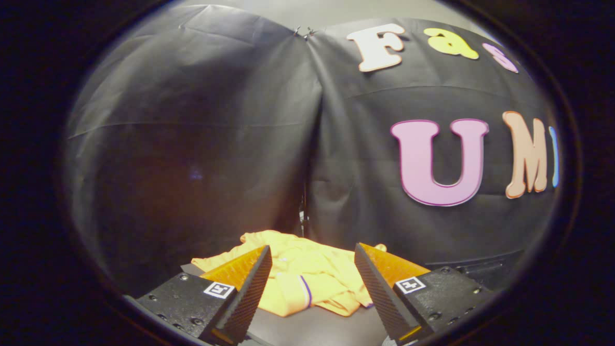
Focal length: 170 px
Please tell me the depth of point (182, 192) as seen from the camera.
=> Close to 37.4 centimeters.
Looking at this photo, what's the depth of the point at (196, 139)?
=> Roughly 39.1 centimeters from the viewpoint.
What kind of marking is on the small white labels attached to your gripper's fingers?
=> Black-and-white square marker pattern
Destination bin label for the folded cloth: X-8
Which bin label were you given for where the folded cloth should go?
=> The folded cloth should go to bin X-8.
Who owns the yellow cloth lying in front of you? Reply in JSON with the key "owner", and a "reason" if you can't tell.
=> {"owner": null, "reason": "The photo doesn't show who owns the yellow cloth."}
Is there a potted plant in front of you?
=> No, there isn't.
